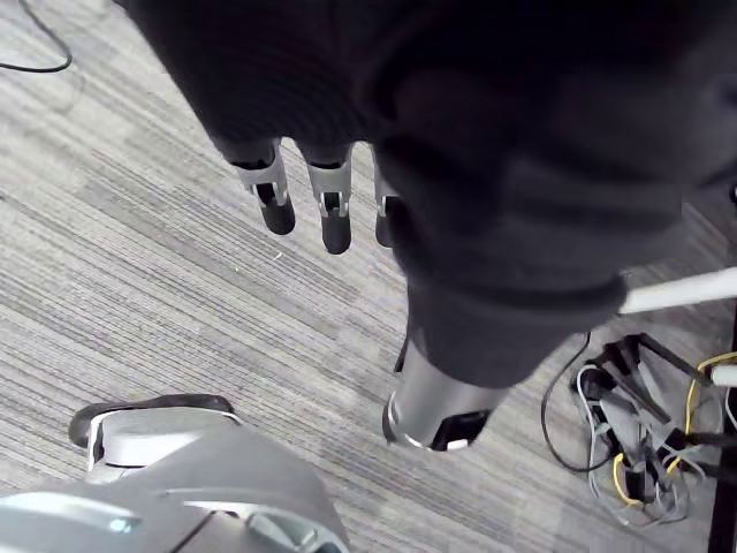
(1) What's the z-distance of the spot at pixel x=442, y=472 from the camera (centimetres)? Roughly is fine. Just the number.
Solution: 64
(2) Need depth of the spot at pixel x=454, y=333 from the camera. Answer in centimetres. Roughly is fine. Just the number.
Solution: 9
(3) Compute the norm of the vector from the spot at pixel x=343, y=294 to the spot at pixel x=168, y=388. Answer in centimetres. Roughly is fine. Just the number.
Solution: 31
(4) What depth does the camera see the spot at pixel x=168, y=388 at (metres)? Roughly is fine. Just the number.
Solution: 0.52
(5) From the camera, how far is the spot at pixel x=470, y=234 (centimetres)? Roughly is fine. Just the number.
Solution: 7
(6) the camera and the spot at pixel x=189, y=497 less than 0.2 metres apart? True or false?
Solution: true
